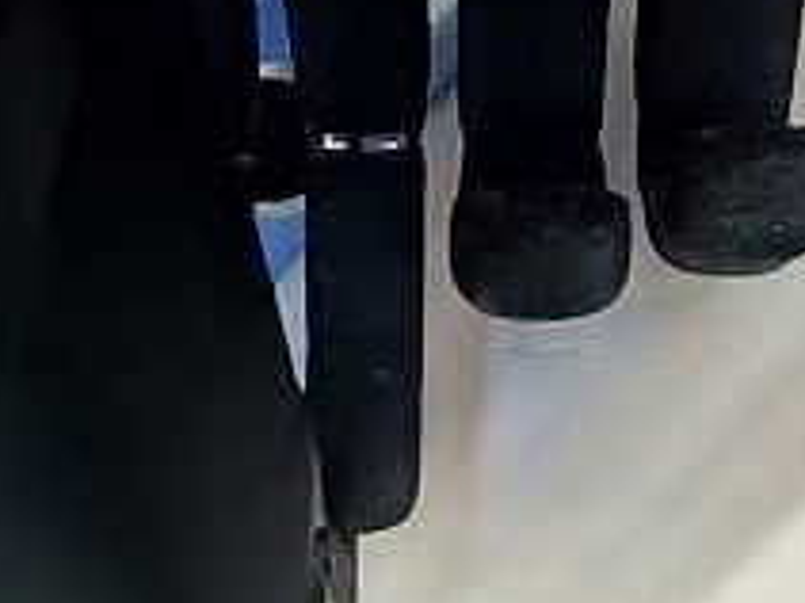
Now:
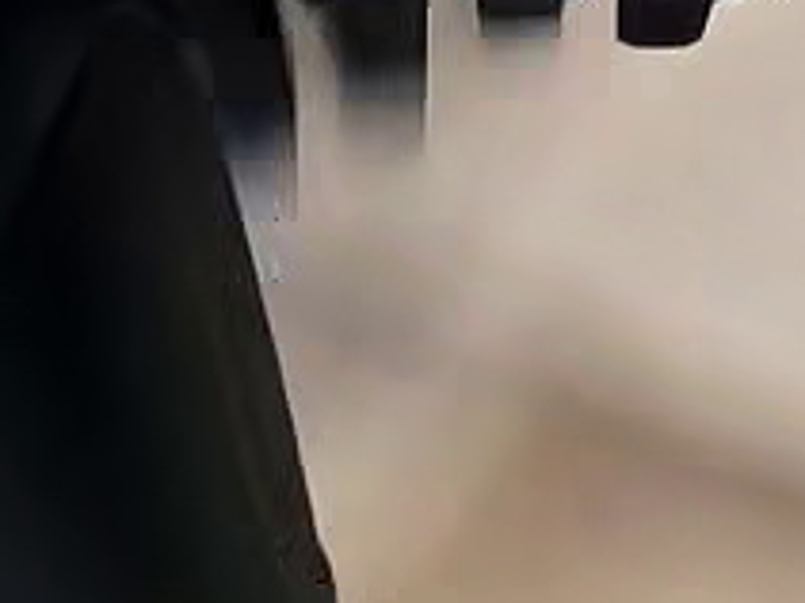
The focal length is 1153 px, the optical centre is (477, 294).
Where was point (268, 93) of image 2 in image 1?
moved
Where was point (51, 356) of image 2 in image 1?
on the gripper
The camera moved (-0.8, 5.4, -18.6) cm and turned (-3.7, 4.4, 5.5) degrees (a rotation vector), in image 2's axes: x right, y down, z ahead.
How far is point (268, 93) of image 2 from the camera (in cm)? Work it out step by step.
Match in image 1: it moved, so can't triangulate
Estimated depth ≈ 12.7 cm
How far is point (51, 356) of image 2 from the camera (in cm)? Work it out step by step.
Match in image 1: it moves with the camera, so can't triangulate
Estimated depth ≈ 5.5 cm
